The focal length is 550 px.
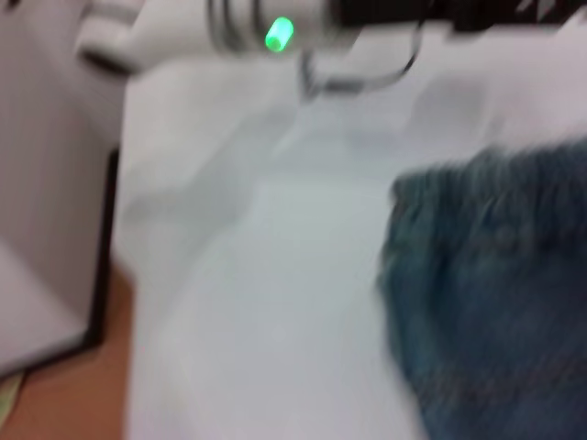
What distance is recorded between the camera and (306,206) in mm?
423

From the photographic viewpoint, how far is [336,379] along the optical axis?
32.6 centimetres

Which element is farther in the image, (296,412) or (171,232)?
(171,232)

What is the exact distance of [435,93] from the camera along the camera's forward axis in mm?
459

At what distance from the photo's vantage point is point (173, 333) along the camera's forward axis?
1.268 ft

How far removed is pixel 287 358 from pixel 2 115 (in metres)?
0.71

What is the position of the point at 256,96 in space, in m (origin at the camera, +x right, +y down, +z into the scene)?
(-0.042, -0.120, 0.536)

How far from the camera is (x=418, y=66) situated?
1.596 feet

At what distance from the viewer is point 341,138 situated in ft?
1.51

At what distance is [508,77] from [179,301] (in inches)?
12.15

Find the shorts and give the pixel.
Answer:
(496,294)

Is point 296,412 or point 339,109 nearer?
point 296,412

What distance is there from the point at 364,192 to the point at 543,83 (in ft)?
0.54

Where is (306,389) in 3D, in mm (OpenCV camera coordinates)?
(4, 99, 328)

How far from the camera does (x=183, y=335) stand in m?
0.38

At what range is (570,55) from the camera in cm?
44.3

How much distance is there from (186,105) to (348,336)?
326 millimetres
